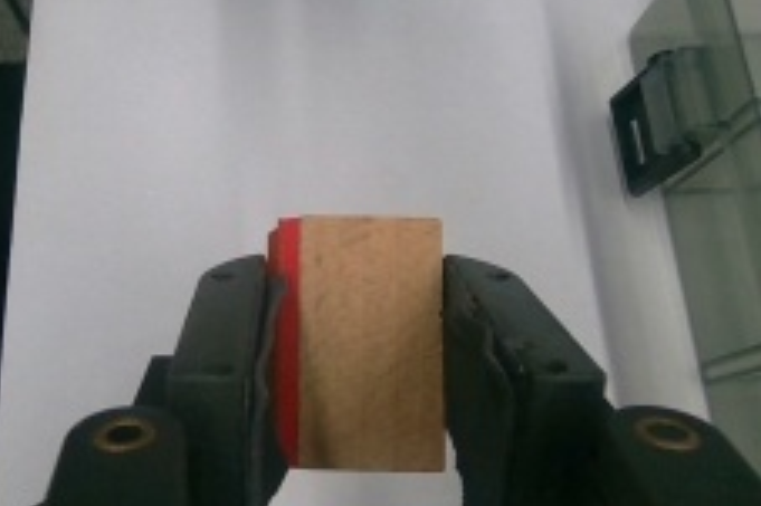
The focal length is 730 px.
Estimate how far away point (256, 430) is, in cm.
7.4
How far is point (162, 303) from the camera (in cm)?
17.5
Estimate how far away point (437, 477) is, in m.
0.17
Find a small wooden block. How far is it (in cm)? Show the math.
Position in the image: (367, 259)
Endpoints: (356, 218), (360, 466)
Size in pixels = sqrt((360 - 356)**2 + (466 - 218)**2) = 248 px
Actual size ~ 2.9 cm
Depth = focal length * actual size / size in pixels = 730 * 2.9 / 248 = 8.5 cm
